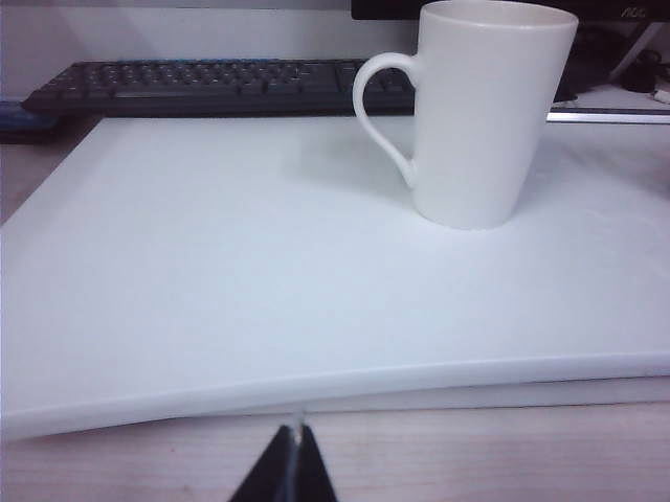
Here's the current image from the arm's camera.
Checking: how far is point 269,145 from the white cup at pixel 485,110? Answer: ~21.0 cm
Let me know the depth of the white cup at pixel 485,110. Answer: ~25.9 cm
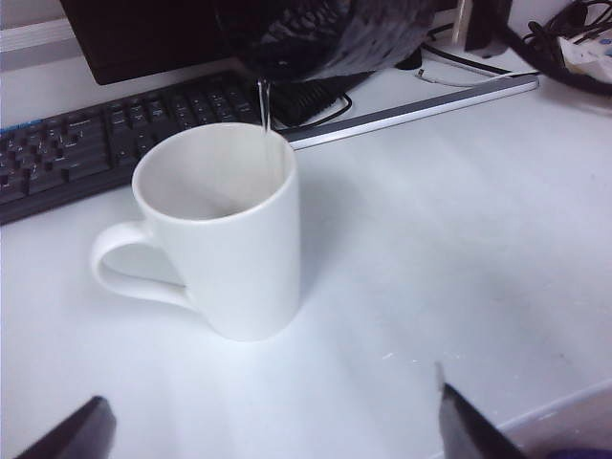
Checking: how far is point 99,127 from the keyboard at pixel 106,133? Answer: ~1.1 cm
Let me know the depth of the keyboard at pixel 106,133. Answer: ~43.2 cm
